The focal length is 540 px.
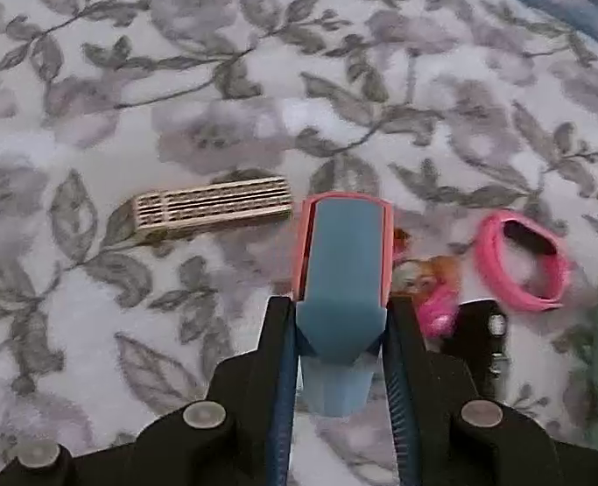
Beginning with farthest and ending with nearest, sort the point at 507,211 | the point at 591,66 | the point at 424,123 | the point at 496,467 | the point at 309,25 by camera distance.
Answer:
the point at 591,66, the point at 309,25, the point at 424,123, the point at 507,211, the point at 496,467

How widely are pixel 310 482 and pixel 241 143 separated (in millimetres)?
184

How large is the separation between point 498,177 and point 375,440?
179mm

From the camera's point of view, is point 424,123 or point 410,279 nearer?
point 410,279

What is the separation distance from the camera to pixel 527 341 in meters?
0.284

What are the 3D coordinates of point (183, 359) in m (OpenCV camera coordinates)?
(-0.055, 0.056, 0.249)

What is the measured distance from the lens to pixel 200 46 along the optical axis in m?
0.320

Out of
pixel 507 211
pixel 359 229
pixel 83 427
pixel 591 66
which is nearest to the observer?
pixel 359 229

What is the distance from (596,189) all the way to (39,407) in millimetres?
368

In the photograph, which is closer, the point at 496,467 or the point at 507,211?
the point at 496,467

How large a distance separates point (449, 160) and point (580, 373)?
15.5 cm

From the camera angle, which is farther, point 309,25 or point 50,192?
point 309,25

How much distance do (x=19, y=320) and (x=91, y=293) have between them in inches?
1.57

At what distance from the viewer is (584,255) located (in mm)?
313

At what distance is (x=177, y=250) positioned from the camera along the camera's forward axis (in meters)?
0.269

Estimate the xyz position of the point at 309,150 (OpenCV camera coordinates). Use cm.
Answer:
(0.6, -5.3, 30.3)

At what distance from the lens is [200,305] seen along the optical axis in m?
0.261

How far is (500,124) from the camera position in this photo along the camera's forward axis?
1.122 feet

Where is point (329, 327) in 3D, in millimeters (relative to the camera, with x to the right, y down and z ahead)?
(6, 17, 109)

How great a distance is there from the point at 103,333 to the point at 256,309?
7.6cm

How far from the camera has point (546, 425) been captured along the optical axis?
10.51 inches

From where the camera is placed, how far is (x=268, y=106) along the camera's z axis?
0.306 metres

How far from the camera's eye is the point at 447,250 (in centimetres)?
29.5
